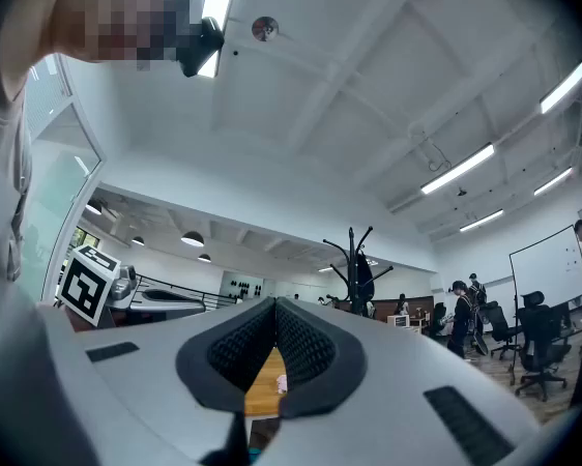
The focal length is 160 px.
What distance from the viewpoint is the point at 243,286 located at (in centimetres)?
676.0

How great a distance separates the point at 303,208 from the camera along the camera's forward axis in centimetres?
234.5

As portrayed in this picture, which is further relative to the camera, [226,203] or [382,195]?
[382,195]

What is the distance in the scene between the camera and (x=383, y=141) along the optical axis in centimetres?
216.7

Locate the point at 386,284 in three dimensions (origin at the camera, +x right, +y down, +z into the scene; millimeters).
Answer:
(3370, 1814, 5003)

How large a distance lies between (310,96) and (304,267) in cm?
605.0

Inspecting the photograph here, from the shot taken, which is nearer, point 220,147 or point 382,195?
point 220,147

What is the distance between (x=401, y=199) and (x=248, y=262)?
18.566 ft

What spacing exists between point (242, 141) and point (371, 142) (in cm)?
212.7

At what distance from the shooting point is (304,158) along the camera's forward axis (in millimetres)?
2698

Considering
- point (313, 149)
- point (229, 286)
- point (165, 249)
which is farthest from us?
point (229, 286)

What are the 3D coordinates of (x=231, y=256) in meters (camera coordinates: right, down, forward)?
(-2.399, 0.965, 6.046)

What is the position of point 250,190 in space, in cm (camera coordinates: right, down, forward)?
(-55.9, -59.2, 205.4)

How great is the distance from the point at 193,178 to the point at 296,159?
173.4 centimetres

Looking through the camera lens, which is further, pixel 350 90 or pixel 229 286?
pixel 229 286

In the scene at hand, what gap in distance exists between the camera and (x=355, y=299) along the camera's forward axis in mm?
706

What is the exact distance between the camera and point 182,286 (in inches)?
206.30

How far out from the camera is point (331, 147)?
2454 mm

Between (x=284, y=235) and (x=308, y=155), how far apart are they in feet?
5.281

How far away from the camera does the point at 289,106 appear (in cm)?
185.4

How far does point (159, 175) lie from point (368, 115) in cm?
301.8

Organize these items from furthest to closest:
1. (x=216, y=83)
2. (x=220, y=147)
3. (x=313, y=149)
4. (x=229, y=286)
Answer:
1. (x=229, y=286)
2. (x=313, y=149)
3. (x=220, y=147)
4. (x=216, y=83)

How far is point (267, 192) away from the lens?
85.23 inches
